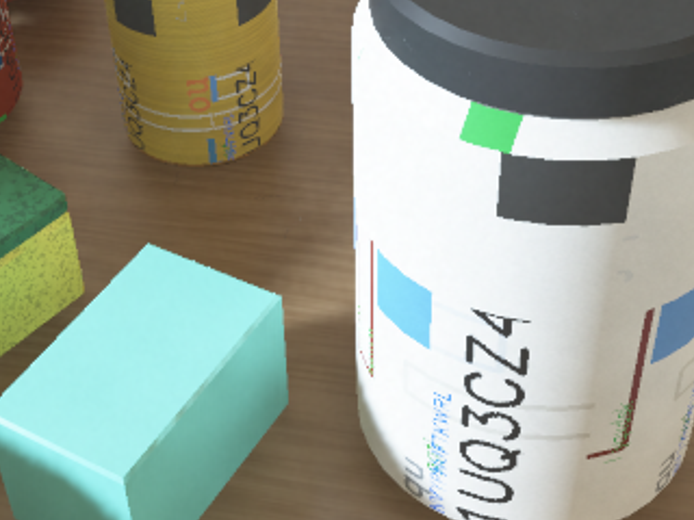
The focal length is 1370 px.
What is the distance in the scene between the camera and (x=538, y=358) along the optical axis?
288mm

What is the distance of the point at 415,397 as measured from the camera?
0.314 m

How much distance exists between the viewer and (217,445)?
0.336 metres

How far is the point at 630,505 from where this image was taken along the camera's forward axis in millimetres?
332

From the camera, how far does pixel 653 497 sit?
33.8 cm

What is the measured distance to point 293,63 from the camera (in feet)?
1.581
